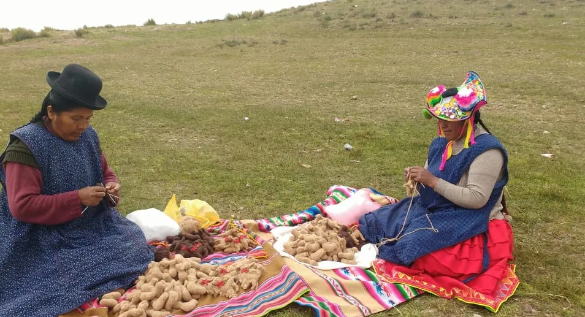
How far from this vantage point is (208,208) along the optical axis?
4648 mm

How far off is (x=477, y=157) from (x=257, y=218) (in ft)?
7.71

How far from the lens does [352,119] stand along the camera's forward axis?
8.57 metres

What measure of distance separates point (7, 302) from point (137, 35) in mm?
19620

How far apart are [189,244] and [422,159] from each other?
368cm

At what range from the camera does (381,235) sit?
4201 mm

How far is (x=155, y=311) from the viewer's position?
3.08 m

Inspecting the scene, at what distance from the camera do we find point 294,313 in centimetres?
321

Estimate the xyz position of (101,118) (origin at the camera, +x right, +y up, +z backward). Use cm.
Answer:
(-359, 75, -876)

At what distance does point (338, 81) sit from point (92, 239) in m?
9.34

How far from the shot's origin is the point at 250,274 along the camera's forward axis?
3.50 metres

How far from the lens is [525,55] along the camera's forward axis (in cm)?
1351

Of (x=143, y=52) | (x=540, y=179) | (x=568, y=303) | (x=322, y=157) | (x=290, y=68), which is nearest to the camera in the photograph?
(x=568, y=303)

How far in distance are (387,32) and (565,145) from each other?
12.7m

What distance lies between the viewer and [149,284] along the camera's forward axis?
10.8 ft

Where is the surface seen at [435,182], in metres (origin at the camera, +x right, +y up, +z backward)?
(1.12, -0.19, -3.64)

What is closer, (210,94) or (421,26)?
(210,94)

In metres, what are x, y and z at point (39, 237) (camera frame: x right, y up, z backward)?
(-1.74, -0.54, -3.20)

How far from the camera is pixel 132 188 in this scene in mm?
5640

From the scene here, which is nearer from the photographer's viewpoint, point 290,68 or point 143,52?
point 290,68

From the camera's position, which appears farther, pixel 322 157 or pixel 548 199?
pixel 322 157

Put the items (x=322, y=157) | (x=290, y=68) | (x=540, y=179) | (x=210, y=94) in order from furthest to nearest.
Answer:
(x=290, y=68), (x=210, y=94), (x=322, y=157), (x=540, y=179)

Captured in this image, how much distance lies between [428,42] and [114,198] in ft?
48.7
